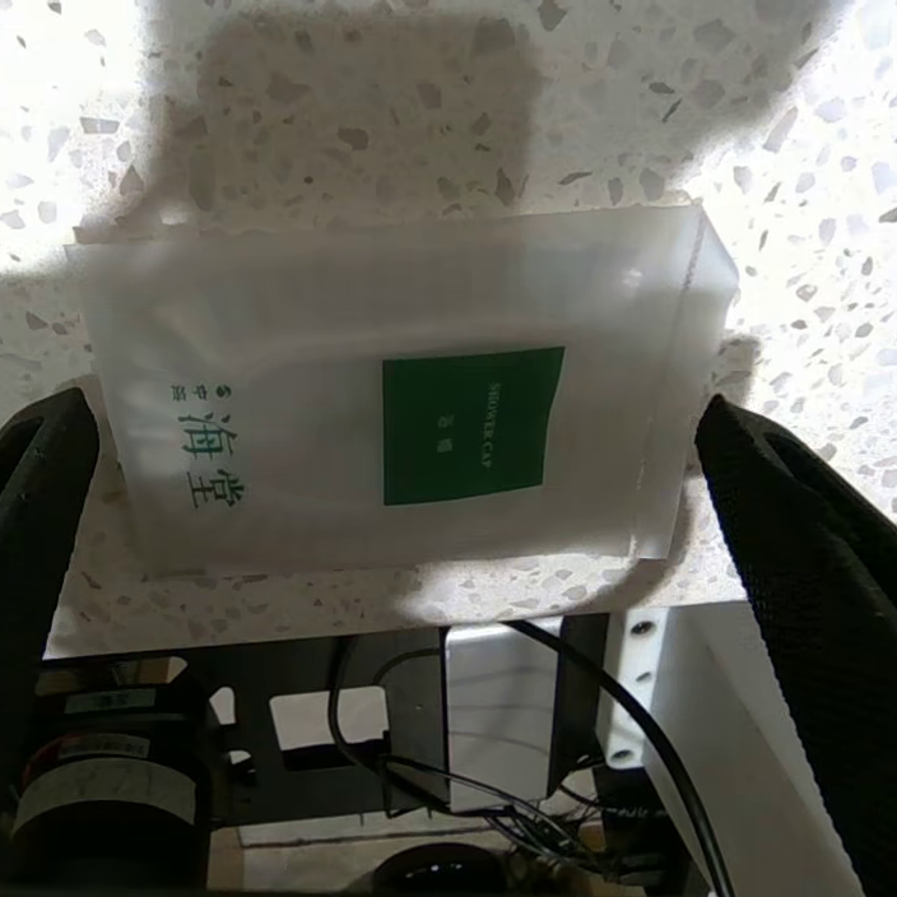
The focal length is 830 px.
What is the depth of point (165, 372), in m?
0.127
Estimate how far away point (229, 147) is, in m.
0.115
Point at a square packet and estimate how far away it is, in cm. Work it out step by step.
Location: (407, 407)
Edges: (109, 418), (707, 378)
Size in the image = sqrt((707 - 109)**2 + (418 - 378)**2) = 599 px
Actual size ~ 9.8 cm
Distance from the camera = focal length * actual size / size in the image = 830 * 9.8 / 599 = 13.6 cm
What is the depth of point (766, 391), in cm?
14.3
